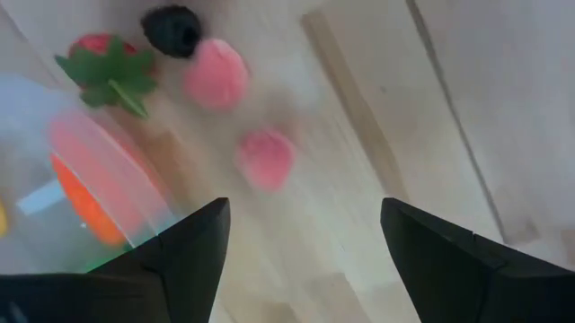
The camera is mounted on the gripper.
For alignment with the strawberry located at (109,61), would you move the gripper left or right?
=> left
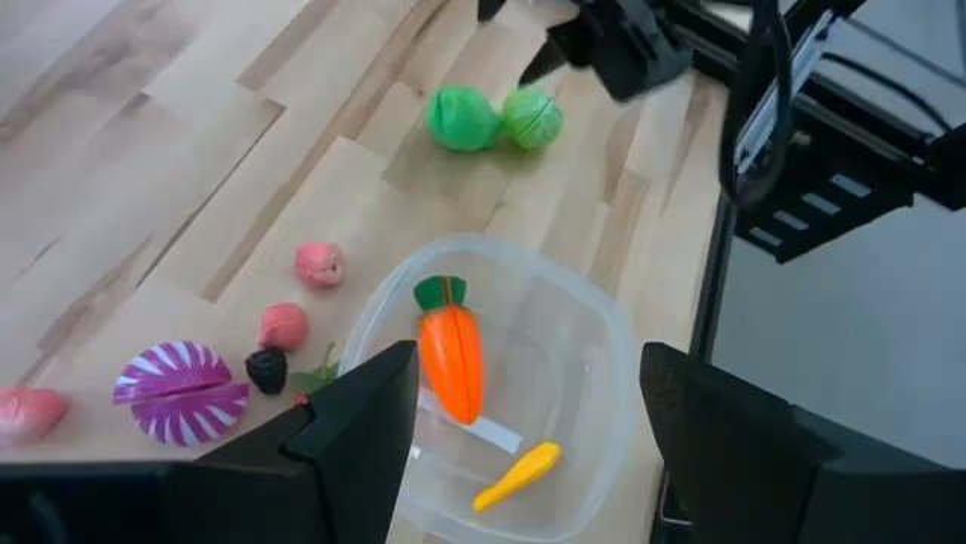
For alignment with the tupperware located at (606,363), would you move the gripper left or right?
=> right
